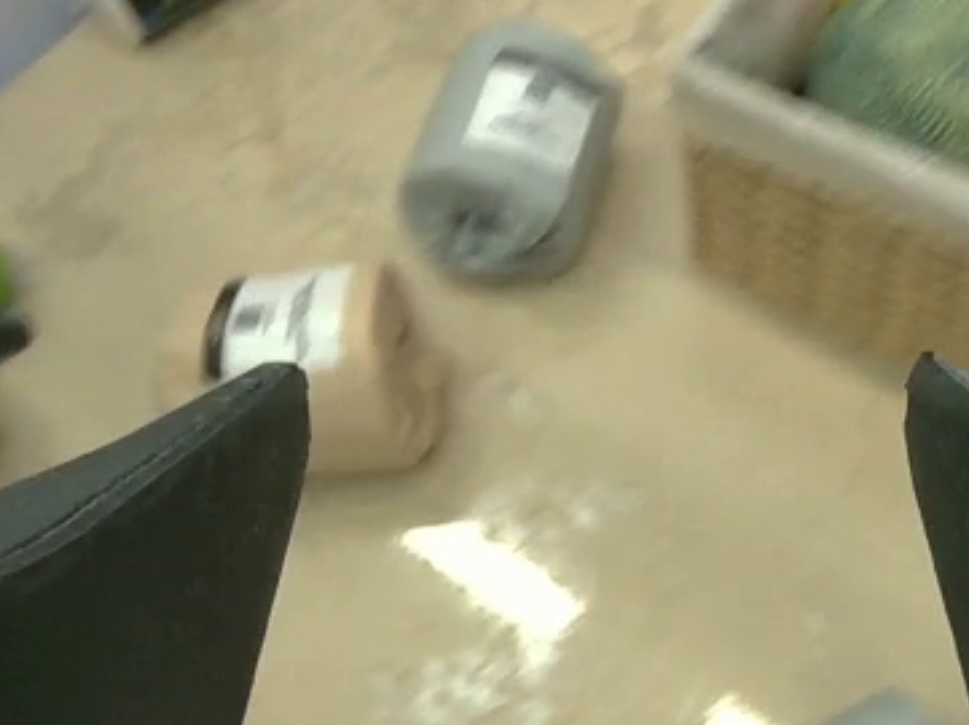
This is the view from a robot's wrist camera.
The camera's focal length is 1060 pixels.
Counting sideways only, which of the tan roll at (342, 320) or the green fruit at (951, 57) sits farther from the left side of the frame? the green fruit
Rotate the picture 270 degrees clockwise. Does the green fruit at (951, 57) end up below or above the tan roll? above
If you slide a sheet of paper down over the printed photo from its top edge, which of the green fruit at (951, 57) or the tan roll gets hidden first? the green fruit
